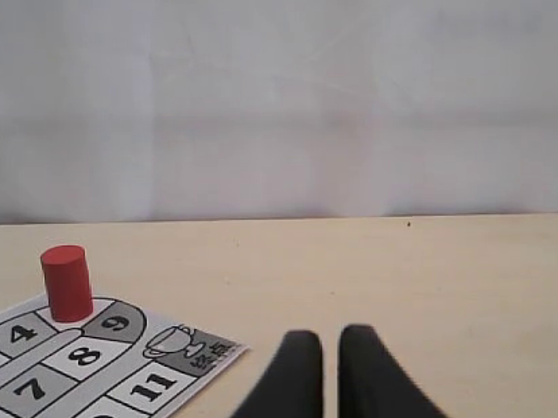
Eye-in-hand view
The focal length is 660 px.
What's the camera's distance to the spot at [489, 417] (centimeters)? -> 42.5cm
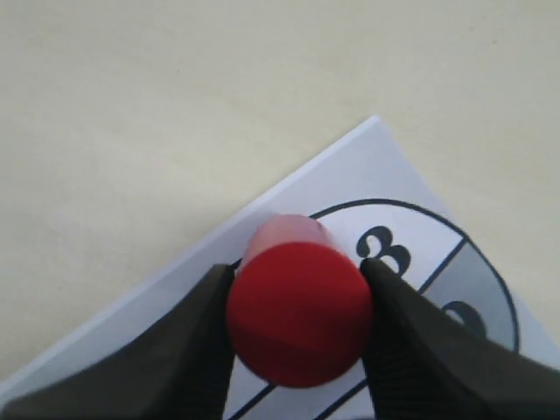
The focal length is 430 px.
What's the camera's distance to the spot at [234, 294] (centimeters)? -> 10.3cm
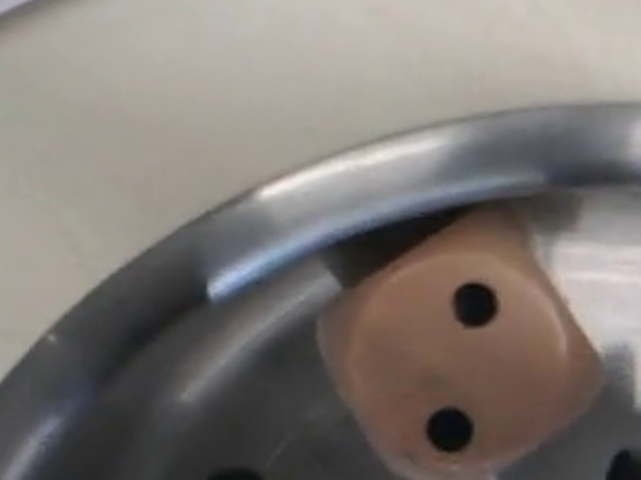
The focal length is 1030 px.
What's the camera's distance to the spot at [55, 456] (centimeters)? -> 11.7cm
